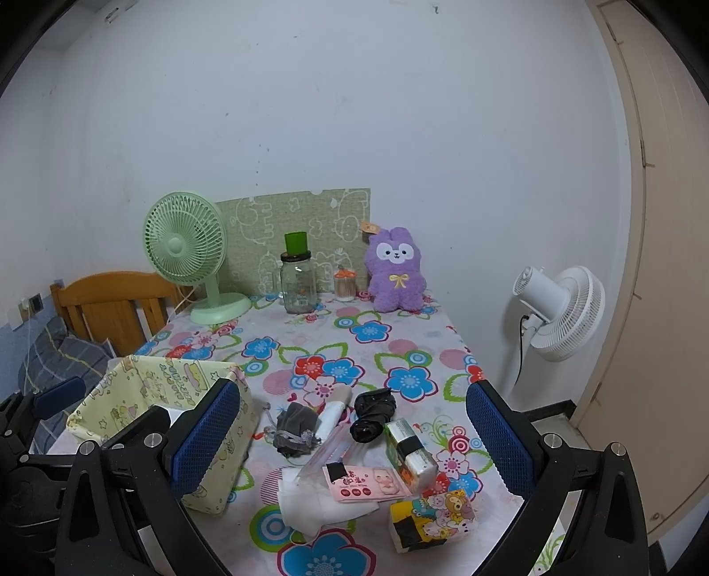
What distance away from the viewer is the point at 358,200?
0.678 metres

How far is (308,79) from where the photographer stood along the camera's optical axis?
0.538 m

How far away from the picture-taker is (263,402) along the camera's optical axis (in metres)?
0.364

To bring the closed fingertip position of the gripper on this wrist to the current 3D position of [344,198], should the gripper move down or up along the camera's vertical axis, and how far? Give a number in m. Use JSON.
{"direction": "up", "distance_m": 0.311}

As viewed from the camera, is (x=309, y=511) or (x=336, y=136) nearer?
(x=309, y=511)

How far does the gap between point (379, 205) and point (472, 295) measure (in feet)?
1.270

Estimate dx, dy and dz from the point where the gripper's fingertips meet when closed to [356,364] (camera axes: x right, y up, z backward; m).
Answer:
(0.007, -0.064, -0.317)

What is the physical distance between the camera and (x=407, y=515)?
18.3 centimetres

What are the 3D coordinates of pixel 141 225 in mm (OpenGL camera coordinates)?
(-693, 256, -675)

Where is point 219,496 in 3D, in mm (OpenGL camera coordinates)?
(-129, -188, -193)

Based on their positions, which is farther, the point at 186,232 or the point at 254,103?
the point at 254,103

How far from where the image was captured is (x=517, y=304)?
0.788 metres

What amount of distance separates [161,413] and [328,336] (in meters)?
0.427

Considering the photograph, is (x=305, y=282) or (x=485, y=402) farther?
(x=305, y=282)

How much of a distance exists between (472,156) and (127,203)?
1088 millimetres

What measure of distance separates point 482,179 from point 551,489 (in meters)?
0.784

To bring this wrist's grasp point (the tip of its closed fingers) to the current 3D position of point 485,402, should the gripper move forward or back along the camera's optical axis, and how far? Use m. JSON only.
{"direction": "back", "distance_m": 0.040}

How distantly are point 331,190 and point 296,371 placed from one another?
0.470m

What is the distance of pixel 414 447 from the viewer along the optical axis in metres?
0.228

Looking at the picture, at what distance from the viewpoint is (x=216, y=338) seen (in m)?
0.538

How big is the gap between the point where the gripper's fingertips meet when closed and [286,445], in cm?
19.0

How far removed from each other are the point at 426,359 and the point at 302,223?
47.6cm

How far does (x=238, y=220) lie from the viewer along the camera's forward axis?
0.693m

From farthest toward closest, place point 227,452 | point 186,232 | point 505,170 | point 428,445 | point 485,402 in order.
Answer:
point 505,170 → point 186,232 → point 428,445 → point 227,452 → point 485,402

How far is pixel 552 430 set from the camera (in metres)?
0.965

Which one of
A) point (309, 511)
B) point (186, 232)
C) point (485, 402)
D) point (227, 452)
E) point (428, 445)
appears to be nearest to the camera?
point (485, 402)

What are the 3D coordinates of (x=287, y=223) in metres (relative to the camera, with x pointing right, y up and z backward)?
(-0.174, 0.216, -0.700)
